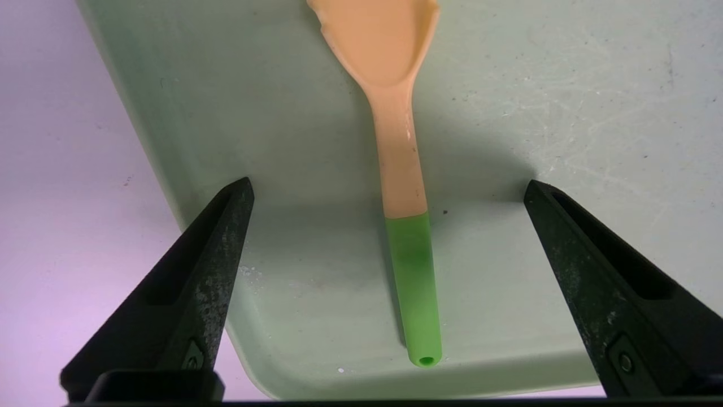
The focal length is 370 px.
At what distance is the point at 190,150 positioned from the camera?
0.114 metres

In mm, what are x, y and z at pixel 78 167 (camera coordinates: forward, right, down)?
(120, -94, -13)

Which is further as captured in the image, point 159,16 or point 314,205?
point 314,205

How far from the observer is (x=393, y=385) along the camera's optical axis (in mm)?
164

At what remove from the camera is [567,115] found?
11.0 centimetres

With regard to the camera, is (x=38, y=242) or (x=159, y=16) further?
(x=38, y=242)

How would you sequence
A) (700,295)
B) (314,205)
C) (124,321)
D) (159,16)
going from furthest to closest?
1. (700,295)
2. (314,205)
3. (159,16)
4. (124,321)

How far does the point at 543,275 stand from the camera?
0.453 feet

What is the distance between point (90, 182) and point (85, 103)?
1.08 inches

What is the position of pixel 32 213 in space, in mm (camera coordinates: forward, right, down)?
(128, -116, 3)

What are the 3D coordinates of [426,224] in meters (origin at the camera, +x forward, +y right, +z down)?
(0.116, 0.021, 0.006)

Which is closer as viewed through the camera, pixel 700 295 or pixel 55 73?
pixel 55 73

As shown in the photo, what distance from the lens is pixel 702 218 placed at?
127 mm

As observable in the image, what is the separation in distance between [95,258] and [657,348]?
171mm

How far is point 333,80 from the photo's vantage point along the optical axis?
0.105 metres

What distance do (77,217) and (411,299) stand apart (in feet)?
0.402

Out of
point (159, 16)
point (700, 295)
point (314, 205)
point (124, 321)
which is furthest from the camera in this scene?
point (700, 295)

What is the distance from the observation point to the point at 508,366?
161 millimetres

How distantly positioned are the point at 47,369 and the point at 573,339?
0.770 ft

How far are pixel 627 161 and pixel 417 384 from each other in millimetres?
122

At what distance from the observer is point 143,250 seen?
135 millimetres

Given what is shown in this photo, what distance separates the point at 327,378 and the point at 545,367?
97 millimetres

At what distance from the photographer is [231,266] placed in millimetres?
100
